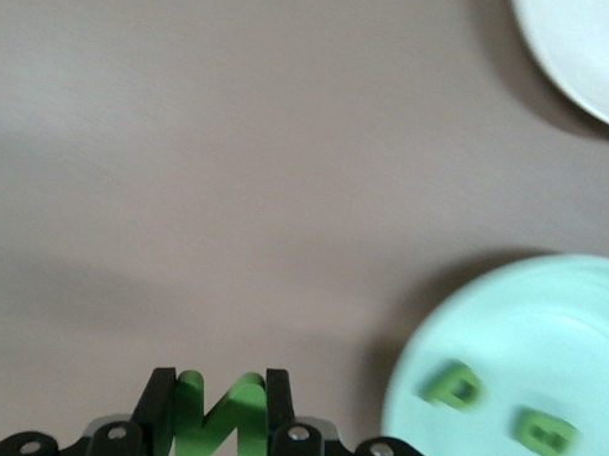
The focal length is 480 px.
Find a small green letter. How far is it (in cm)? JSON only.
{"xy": [456, 386], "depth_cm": 28.2}
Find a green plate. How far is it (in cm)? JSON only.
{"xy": [515, 384], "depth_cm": 28.4}
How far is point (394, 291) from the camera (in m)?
0.287
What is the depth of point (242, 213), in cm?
28.5
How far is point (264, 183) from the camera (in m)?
0.283
